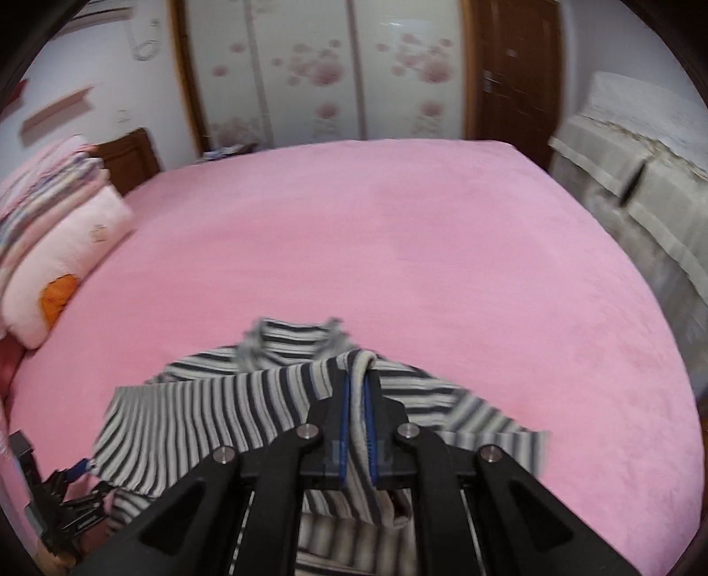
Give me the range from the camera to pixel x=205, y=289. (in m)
about 0.412 m

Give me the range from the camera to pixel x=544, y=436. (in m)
about 0.186 m

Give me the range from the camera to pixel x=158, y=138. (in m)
about 1.224 m

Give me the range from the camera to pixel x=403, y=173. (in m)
about 0.690 m

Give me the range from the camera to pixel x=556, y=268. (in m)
about 0.350 m

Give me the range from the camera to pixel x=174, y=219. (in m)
about 0.692 m

